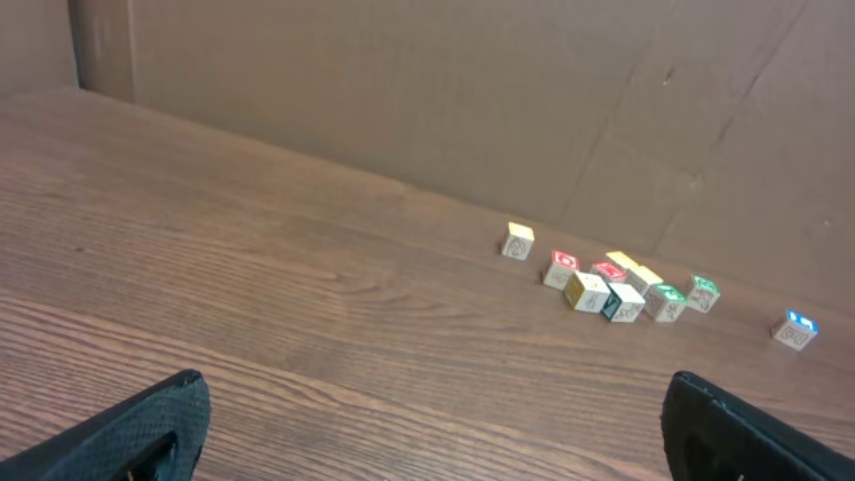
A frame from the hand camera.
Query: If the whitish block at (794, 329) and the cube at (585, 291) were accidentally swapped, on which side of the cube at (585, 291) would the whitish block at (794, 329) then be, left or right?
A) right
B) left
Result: B
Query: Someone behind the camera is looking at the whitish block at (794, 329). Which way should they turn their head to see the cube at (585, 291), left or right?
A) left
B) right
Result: A
